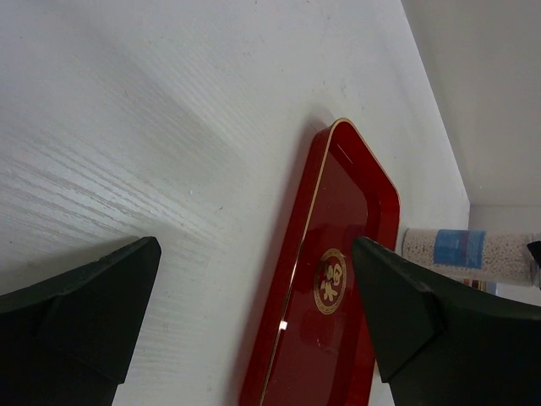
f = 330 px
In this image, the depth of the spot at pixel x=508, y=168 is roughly 68cm.
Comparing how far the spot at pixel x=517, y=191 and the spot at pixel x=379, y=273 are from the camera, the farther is the spot at pixel x=517, y=191.
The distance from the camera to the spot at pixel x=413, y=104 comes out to 46cm.
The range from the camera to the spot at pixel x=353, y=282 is 31cm.
